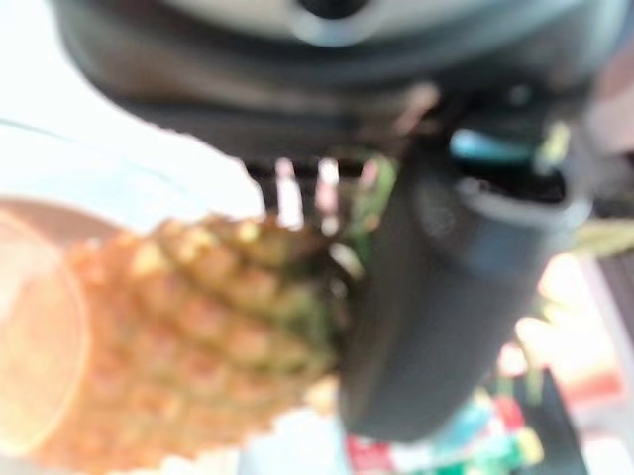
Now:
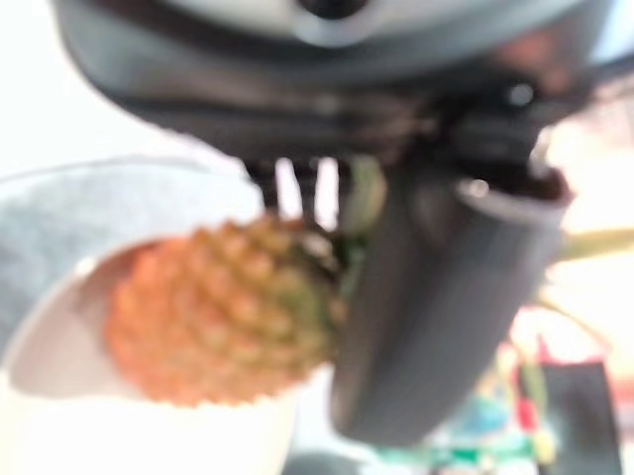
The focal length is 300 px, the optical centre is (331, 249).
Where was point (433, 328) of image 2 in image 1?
on the gripper
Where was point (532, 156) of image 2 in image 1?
on the gripper
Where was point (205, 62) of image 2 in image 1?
on the gripper
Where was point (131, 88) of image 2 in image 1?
on the gripper
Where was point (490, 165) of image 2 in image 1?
on the gripper
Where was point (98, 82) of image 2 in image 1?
on the gripper
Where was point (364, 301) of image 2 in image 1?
on the gripper
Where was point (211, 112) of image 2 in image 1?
on the gripper
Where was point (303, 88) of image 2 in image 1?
on the gripper
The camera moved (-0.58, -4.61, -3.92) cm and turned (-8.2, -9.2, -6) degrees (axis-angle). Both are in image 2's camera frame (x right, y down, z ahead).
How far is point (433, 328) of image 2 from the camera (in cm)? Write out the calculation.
In image 1: it moves with the camera, so can't triangulate
Estimated depth: about 5.5 cm
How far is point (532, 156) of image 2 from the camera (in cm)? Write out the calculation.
In image 1: it moves with the camera, so can't triangulate
Estimated depth: about 5.1 cm
